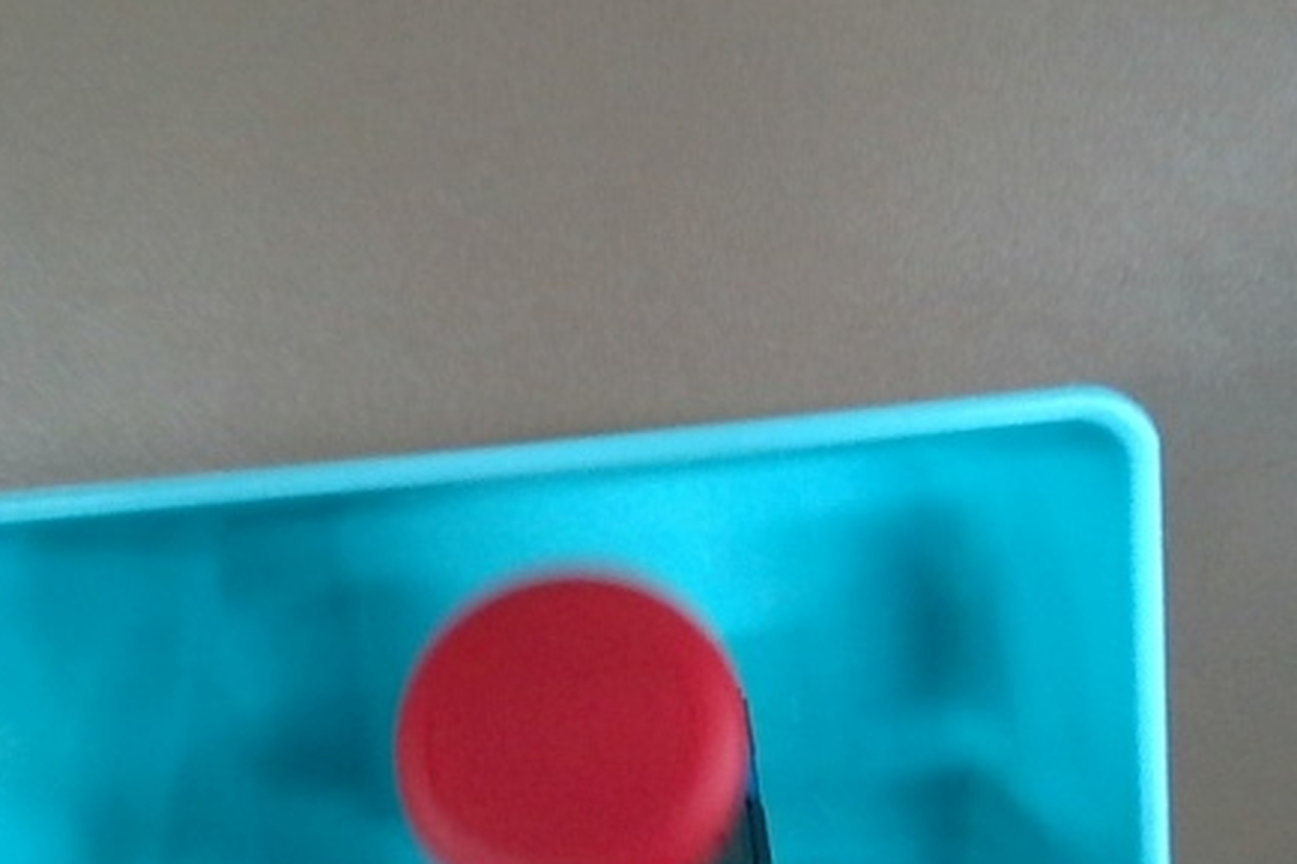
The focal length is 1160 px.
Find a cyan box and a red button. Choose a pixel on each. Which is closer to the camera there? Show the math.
Cyan box: at (1017, 719), depth ≈ 17.5 cm
Red button: at (569, 745), depth ≈ 10.0 cm
Depths: 10.0 < 17.5
Answer: red button
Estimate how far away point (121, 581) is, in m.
0.172
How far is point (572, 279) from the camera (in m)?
0.187
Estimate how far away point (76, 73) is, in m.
0.186
